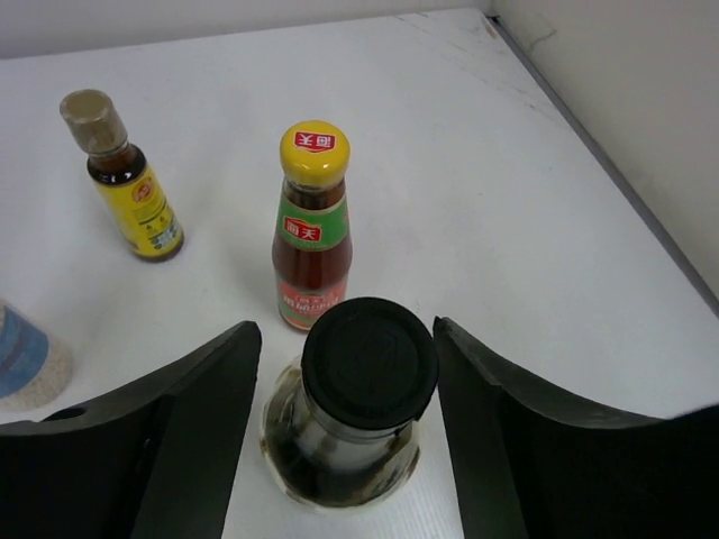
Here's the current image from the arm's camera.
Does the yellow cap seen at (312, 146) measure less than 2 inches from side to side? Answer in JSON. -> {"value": true}
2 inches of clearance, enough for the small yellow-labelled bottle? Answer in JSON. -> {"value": true}
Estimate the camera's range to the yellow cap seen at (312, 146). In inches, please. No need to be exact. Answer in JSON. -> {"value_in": 8}
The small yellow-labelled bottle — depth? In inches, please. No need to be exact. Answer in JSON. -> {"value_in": 11}
